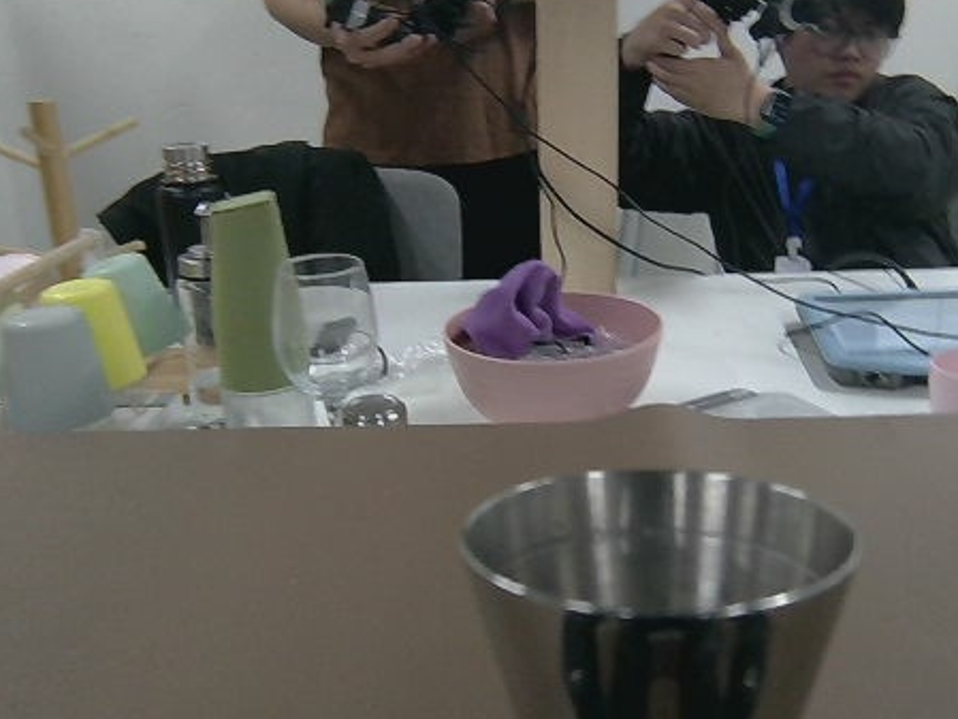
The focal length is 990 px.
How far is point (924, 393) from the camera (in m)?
0.95
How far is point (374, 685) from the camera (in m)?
0.43
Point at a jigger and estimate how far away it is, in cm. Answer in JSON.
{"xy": [707, 638], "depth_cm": 19.0}
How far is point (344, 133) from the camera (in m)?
1.62
